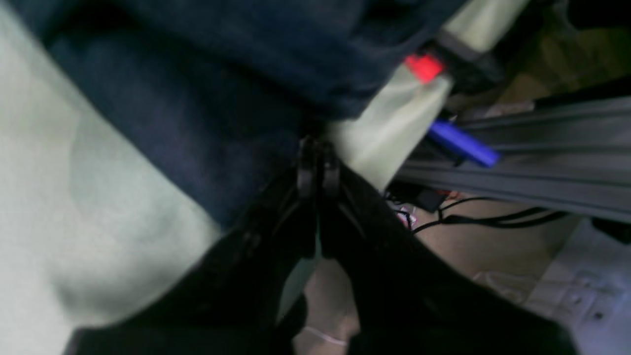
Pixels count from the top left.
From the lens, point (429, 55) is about 4.9 inches away.
